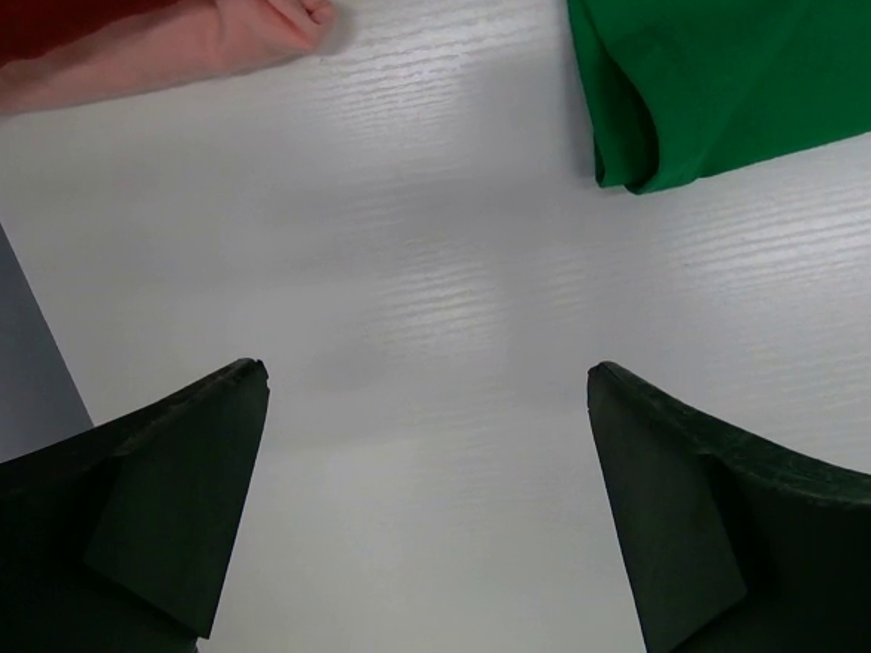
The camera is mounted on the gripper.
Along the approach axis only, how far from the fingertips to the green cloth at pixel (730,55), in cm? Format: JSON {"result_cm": 9.6}
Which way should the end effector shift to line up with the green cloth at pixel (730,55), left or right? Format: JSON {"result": "right"}
